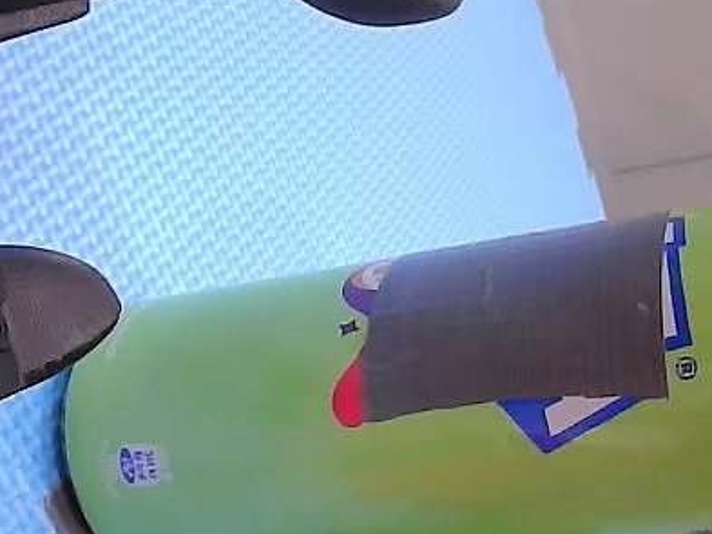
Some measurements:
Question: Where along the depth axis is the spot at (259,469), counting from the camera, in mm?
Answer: Close to 201mm.

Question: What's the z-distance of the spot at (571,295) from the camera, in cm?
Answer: It's roughly 18.2cm from the lens.

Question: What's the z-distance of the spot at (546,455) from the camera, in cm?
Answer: About 17.9cm.

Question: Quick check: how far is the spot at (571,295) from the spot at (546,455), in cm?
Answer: It's about 2.4cm.

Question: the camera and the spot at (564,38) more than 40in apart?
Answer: Yep

